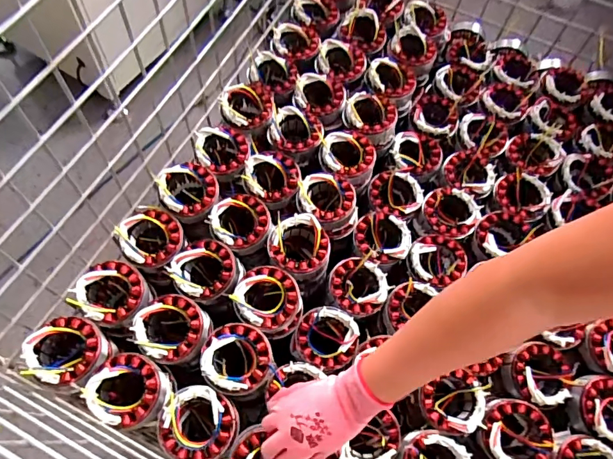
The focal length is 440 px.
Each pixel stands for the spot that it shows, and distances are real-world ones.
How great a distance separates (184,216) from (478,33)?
0.674 meters

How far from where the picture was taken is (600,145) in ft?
2.529

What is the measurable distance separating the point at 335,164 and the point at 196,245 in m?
0.247

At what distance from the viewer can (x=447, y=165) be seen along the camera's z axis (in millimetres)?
745

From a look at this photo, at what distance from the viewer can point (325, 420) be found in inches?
17.12

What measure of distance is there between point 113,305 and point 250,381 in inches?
9.71

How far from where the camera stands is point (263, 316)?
1.838 ft

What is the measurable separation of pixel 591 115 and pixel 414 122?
32.2 centimetres

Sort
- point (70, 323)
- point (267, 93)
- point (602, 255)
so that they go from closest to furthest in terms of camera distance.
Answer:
point (602, 255), point (70, 323), point (267, 93)

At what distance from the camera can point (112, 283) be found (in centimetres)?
60.1

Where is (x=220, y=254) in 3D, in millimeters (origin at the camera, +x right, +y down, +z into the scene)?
(-118, 36, 586)

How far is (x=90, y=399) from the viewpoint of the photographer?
476mm

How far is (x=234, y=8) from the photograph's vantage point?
0.656 m

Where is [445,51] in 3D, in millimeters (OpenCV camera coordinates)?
(268, -343, 892)

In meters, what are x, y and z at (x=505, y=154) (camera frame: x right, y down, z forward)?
(0.339, -0.125, 0.773)

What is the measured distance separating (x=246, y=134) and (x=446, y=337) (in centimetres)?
45.4

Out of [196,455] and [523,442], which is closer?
[196,455]

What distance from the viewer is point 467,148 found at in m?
0.765

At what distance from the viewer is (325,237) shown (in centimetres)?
62.5

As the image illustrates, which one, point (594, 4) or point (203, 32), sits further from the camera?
point (594, 4)

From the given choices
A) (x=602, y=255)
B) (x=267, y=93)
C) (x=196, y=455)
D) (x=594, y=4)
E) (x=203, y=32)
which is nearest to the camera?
(x=602, y=255)

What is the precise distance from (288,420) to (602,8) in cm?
86.9

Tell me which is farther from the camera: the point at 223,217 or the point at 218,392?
the point at 223,217
